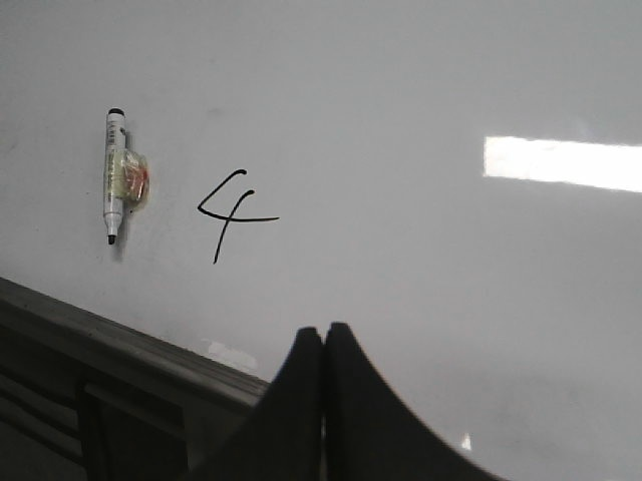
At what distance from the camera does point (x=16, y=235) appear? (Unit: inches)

18.6 in

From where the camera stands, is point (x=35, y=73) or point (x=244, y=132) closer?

Point (x=244, y=132)

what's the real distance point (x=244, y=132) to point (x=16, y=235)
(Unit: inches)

9.8 in

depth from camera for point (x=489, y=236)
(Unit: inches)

12.1 in

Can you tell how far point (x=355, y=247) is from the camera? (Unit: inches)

13.4 in

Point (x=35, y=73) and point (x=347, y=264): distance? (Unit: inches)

17.4 in

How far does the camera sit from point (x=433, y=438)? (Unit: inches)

2.8 in

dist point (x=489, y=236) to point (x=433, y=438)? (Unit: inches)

9.9 in

